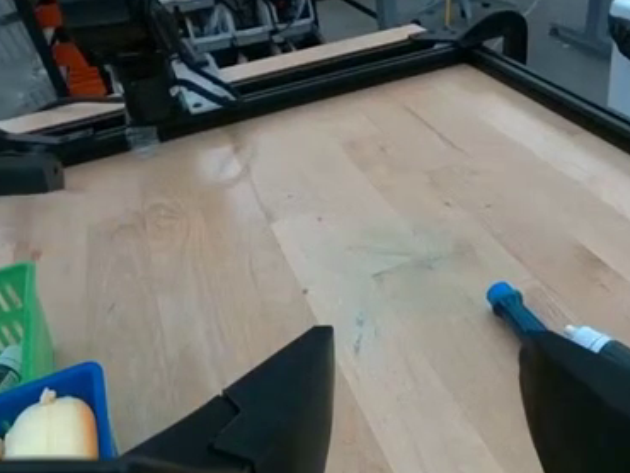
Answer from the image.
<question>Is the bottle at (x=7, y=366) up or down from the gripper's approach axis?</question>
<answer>Down</answer>
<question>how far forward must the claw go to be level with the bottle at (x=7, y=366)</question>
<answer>0.18 m</answer>
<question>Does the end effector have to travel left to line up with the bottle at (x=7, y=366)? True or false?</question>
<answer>True</answer>
